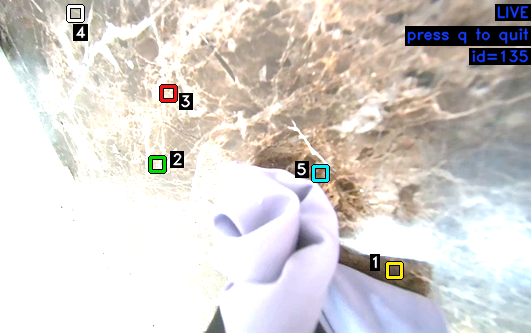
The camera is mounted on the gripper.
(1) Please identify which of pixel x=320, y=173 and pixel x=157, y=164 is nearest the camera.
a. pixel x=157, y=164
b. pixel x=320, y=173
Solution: b
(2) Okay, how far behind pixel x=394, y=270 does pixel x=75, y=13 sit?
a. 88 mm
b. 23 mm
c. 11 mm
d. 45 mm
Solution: d
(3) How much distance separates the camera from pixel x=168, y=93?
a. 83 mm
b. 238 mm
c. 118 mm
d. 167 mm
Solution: c
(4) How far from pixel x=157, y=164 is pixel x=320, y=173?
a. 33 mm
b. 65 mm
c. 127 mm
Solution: c
